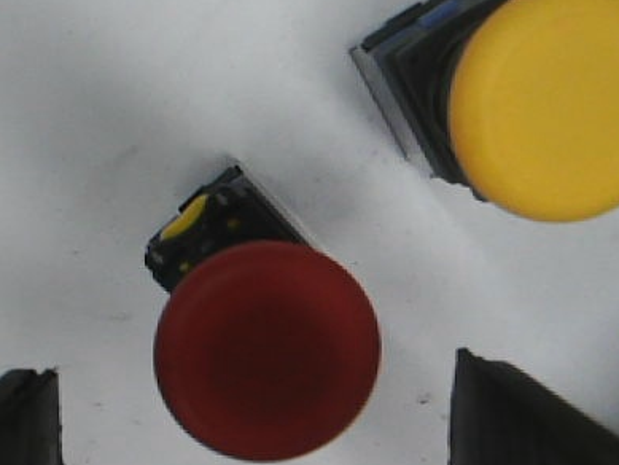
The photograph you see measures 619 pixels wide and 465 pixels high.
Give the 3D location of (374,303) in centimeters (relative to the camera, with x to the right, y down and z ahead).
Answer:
(1.8, 1.9, 21.3)

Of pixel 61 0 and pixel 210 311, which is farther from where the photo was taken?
pixel 61 0

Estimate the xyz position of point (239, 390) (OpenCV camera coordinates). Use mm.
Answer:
(-12, 26, 129)

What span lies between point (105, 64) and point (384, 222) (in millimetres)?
82

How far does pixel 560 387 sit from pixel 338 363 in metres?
0.119

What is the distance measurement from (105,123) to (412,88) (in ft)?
0.251

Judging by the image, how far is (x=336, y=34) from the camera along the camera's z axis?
0.637 ft

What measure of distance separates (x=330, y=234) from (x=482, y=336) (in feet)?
0.173

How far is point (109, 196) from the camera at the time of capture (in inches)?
7.65

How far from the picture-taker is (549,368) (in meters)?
0.226

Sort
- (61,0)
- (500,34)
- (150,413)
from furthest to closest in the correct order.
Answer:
1. (150,413)
2. (61,0)
3. (500,34)

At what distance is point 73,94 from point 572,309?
0.476 ft

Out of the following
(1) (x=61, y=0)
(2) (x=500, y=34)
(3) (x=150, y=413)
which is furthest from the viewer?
(3) (x=150, y=413)

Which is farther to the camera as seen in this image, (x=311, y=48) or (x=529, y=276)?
(x=529, y=276)

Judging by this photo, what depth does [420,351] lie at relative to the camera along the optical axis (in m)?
0.218

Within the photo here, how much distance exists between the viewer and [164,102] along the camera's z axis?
0.627 feet

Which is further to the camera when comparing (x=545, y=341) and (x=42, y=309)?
(x=545, y=341)

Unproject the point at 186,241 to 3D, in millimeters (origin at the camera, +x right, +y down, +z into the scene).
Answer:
(-28, 2, 175)

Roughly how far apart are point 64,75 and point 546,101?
0.115 meters

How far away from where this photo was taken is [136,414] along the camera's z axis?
209 mm

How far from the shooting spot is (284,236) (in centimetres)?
17.7

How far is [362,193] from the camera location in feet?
0.673

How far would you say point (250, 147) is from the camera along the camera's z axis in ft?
0.647
